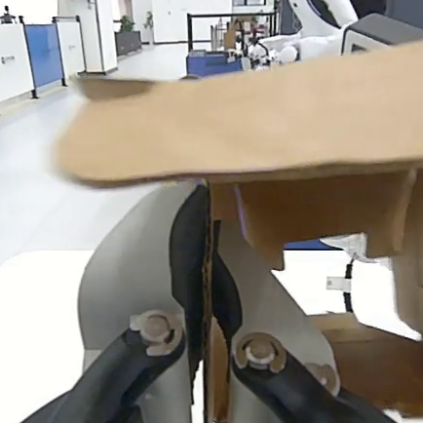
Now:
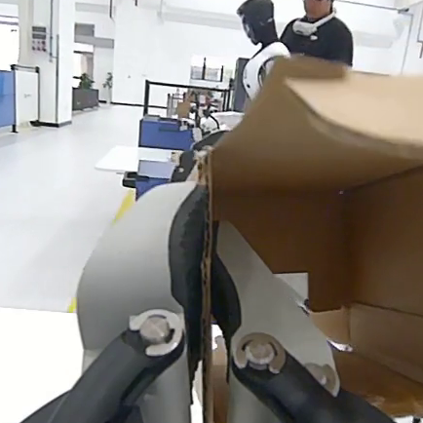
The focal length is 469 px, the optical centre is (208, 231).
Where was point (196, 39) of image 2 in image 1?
out of view
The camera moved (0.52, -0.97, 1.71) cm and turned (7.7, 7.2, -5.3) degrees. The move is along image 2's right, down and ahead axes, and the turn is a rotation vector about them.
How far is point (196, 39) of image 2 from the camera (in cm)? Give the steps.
Match in image 1: out of view, so can't triangulate
Depth ≈ 739.0 cm
